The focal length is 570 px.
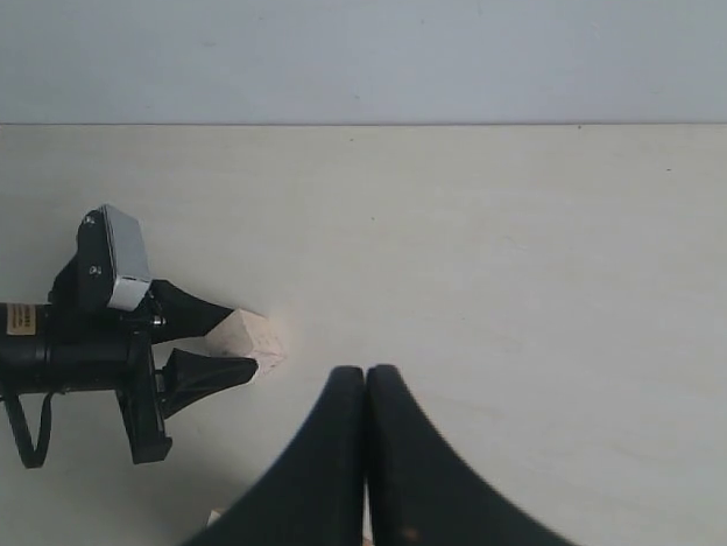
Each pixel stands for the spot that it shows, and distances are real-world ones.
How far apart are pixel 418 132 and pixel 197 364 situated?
0.795 feet

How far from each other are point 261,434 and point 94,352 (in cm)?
16.2

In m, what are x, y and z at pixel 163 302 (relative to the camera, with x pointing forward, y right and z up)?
(0.416, -0.144, -0.021)

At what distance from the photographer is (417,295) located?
1.380 ft

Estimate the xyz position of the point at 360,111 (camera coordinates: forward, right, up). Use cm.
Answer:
(45.9, -0.2, 13.0)

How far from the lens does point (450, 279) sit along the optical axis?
412mm

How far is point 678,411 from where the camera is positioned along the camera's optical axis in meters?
0.326

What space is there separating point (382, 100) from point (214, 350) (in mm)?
235

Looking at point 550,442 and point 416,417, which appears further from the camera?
point 550,442

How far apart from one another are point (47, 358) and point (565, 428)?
304 millimetres

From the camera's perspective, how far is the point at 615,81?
0.337 m

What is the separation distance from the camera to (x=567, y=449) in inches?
13.74

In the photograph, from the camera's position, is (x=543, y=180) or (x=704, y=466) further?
(x=543, y=180)

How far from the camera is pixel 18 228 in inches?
27.57

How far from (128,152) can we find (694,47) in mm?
549

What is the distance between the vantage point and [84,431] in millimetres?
559

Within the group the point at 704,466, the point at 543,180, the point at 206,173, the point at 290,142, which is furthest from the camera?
the point at 206,173

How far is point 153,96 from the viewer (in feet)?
1.777

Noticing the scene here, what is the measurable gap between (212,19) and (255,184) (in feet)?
0.577

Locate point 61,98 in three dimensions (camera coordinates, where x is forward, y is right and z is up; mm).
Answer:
(613, -325, 187)

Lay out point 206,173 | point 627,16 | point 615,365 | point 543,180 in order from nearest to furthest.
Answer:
1. point 627,16
2. point 615,365
3. point 543,180
4. point 206,173

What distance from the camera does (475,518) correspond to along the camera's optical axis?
68 mm

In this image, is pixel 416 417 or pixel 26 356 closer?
pixel 416 417
